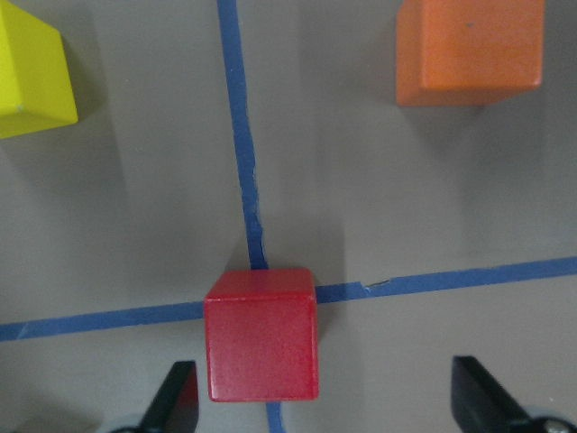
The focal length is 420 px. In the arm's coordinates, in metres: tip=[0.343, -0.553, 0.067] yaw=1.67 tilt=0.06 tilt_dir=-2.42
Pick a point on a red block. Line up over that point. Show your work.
Red block: at (259, 311)
Where the gripper would land: (320, 348)
Offset right in the image ~ -0.026 m
Offset up in the image ~ 0.017 m
Image right, in the arm's axes = (cos(yaw), sin(yaw)) = (cos(1.67), sin(1.67)) = (-0.099, 0.995)
Image up, in the arm's axes = (-sin(yaw), cos(yaw)) = (-0.995, -0.099)
Move = offset right * image right + offset up * image up = -0.026 * (-0.099, 0.995) + 0.017 * (-0.995, -0.099) = (-0.014, -0.028) m
New position = tip + move = (0.343, -0.553) + (-0.014, -0.028) = (0.329, -0.581) m
Distance to move = sqrt((-0.014)**2 + (-0.028)**2) = 0.031 m
Lined up to begin with (within 0.02 m)? 0.031 >= 0.02, so no
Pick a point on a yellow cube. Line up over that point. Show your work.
Yellow cube: at (37, 96)
Where the gripper would land: (320, 348)
Offset right in the image ~ -0.126 m
Offset up in the image ~ 0.112 m
Image right, in the arm's axes = (cos(yaw), sin(yaw)) = (cos(1.67), sin(1.67)) = (-0.099, 0.995)
Image up, in the arm's axes = (-sin(yaw), cos(yaw)) = (-0.995, -0.099)
Move = offset right * image right + offset up * image up = -0.126 * (-0.099, 0.995) + 0.112 * (-0.995, -0.099) = (-0.099, -0.136) m
New position = tip + move = (0.343, -0.553) + (-0.099, -0.136) = (0.244, -0.689) m
Distance to move = sqrt((-0.099)**2 + (-0.136)**2) = 0.168 m
Lined up to begin with (within 0.02 m)? 0.168 >= 0.02, so no
